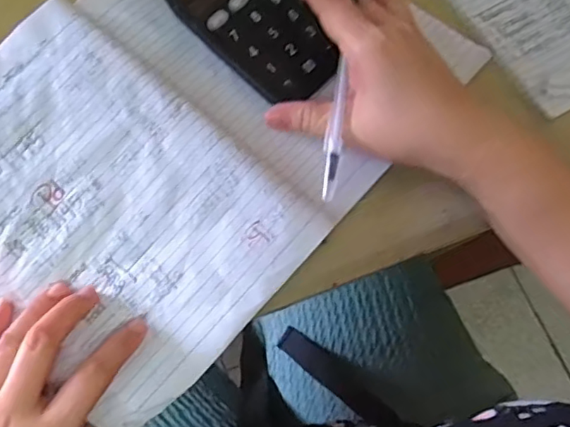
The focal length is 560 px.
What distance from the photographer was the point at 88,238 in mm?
341

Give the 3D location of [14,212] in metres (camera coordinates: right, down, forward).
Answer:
(-0.171, -0.001, 0.333)

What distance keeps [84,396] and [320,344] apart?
29.4 centimetres

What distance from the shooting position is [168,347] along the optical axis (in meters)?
0.323

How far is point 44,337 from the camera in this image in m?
0.283

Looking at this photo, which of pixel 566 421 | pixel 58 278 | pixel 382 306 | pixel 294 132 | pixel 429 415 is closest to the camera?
pixel 566 421

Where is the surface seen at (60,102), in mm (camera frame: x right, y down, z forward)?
(-149, -74, 355)

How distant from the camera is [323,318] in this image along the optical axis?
1.827 ft

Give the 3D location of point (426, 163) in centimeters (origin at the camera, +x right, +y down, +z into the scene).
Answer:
(8.4, -3.1, 36.8)

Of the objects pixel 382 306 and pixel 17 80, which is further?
pixel 382 306

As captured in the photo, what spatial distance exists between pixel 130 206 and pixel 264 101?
120 mm

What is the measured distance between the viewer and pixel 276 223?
0.356 m

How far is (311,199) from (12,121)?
205 mm

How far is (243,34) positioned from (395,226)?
0.168 meters

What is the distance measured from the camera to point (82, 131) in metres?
0.354

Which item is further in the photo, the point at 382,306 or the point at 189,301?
the point at 382,306

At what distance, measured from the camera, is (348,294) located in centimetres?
56.5

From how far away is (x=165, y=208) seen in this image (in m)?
0.353

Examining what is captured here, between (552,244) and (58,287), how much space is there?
29.8 cm

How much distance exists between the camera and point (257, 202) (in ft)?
1.180

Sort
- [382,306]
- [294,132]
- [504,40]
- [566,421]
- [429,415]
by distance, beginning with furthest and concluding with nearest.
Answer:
[382,306] > [429,415] > [504,40] > [294,132] > [566,421]

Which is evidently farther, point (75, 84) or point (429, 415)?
point (429, 415)

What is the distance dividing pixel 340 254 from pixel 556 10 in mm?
256
